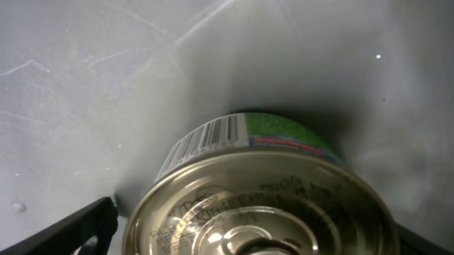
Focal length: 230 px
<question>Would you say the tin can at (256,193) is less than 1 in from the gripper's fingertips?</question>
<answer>No.</answer>
